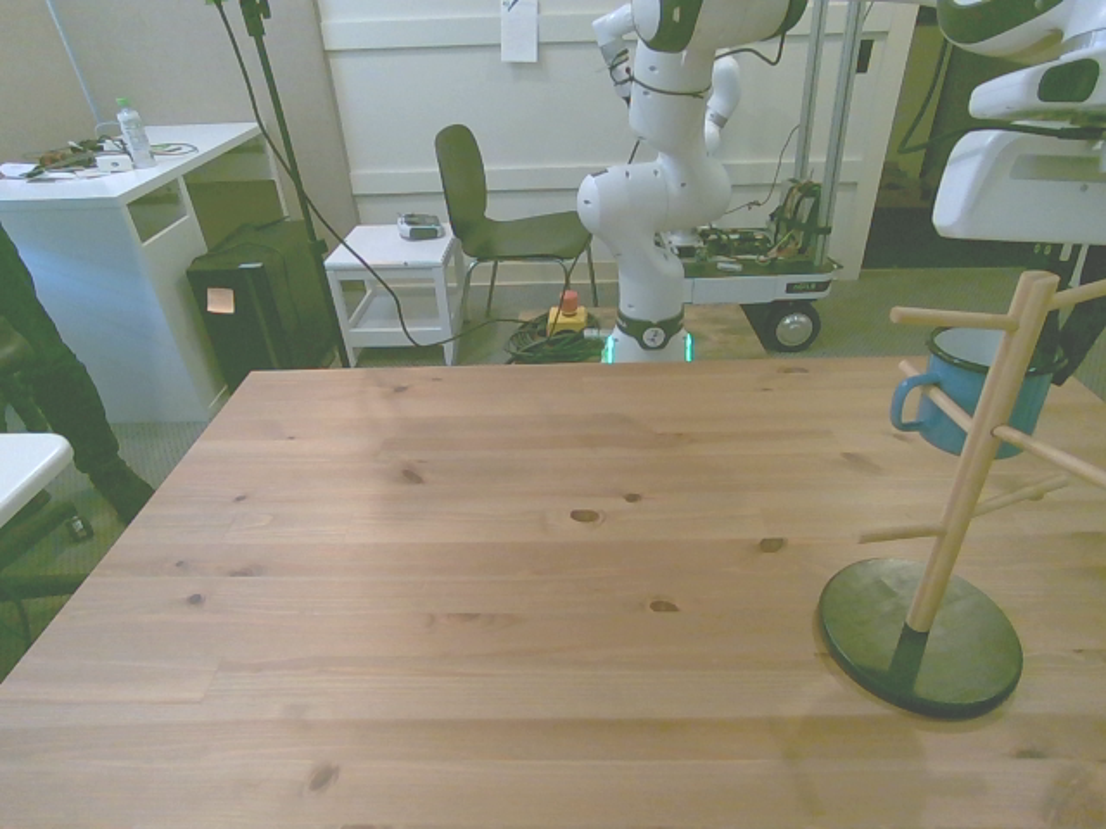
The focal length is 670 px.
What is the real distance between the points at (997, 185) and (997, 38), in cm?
12.1
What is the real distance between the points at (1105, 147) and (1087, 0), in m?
0.090
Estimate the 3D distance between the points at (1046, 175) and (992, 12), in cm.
12.2
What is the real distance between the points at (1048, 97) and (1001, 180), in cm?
5.1
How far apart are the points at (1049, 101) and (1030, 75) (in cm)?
2.0
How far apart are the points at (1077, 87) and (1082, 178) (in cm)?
5.9
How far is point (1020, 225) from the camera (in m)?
0.443
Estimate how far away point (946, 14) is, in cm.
48.6
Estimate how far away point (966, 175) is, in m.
0.437
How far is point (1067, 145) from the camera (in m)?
0.427
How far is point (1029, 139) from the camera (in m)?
0.426
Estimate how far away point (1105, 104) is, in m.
0.404
